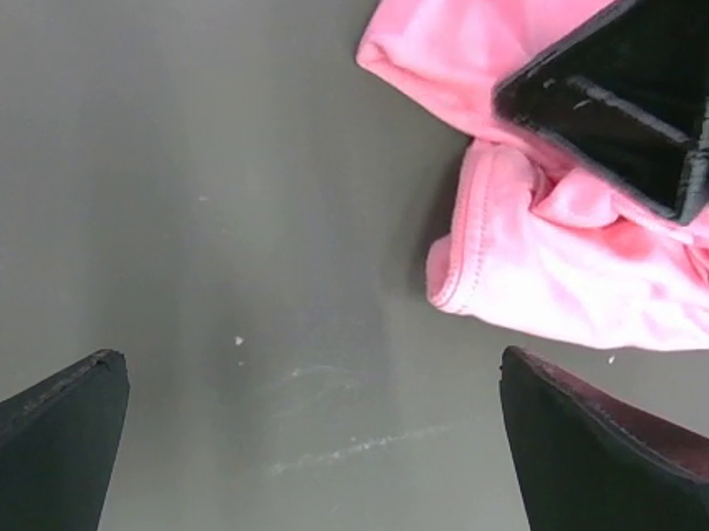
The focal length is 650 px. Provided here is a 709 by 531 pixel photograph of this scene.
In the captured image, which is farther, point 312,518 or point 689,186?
point 312,518

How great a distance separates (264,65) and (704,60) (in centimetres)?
12.3

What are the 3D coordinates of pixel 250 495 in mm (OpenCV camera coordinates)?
(-32, 72, 197)

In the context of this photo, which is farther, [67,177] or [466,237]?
[466,237]

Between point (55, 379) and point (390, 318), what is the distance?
12.3 cm

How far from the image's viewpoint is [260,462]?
19.9 centimetres

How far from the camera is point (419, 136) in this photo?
0.227 meters

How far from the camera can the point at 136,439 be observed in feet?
0.605

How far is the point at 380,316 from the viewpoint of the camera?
21.8 cm

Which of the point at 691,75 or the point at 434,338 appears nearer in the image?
the point at 691,75

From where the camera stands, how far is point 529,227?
0.217 m

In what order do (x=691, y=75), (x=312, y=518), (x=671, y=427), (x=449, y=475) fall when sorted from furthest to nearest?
(x=449, y=475) > (x=312, y=518) > (x=691, y=75) > (x=671, y=427)

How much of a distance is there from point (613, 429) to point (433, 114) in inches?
6.06

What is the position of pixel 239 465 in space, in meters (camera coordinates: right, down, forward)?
(-0.036, 0.062, 0.196)

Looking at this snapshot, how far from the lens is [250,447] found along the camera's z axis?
0.198 m

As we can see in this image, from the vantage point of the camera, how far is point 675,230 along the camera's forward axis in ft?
0.736

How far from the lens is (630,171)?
19.7 centimetres

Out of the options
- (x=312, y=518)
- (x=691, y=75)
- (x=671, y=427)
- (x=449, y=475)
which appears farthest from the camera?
(x=449, y=475)

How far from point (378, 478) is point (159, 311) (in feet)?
0.300

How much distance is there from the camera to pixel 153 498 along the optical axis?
0.607 feet

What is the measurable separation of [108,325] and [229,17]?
0.336 ft

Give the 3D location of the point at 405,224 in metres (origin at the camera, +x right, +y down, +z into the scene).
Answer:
(0.017, -0.014, 0.223)

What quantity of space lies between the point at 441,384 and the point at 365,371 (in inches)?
1.16
